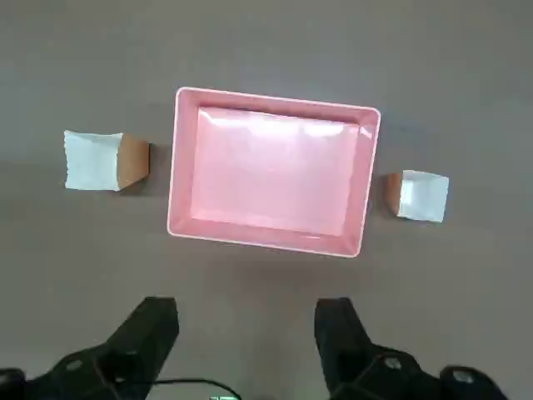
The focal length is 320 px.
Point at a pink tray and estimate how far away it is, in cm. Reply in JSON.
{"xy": [272, 171], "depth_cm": 61.0}
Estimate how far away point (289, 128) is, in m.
0.597
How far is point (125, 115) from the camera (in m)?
0.610
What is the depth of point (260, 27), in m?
0.575
